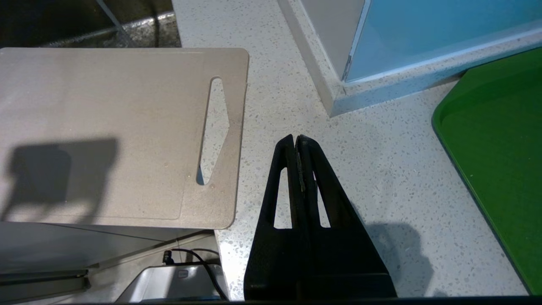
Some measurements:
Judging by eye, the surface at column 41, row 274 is 0.896 m from the camera.
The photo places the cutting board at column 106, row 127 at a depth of 0.380 m.
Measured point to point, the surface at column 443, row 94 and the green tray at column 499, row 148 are 0.099 m apart.
